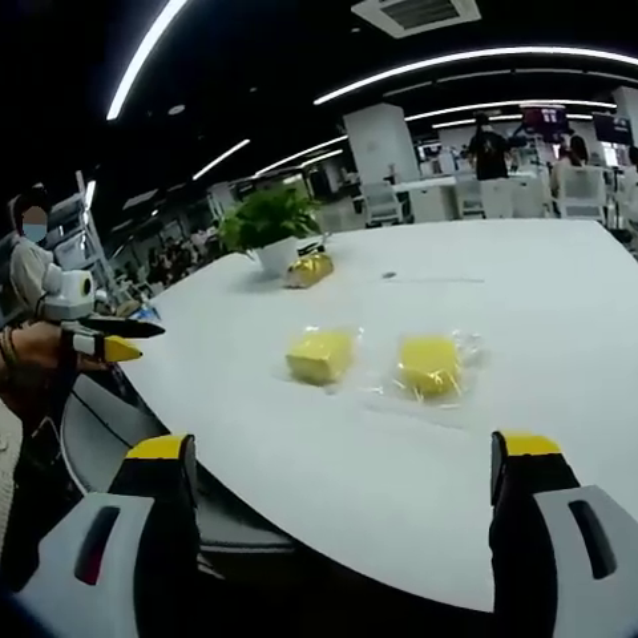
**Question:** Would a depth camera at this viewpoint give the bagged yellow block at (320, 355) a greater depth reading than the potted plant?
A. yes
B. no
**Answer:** B

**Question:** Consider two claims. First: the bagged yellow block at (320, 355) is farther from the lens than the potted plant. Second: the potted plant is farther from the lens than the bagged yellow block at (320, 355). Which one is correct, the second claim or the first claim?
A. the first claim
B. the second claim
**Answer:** B

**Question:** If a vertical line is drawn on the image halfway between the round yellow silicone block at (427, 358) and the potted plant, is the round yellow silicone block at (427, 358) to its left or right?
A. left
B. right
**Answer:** B

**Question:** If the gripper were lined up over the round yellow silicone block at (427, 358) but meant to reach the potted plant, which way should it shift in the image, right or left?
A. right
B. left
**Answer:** B

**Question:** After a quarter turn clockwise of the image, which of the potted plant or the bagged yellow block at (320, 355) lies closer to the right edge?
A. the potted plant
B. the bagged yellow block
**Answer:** A

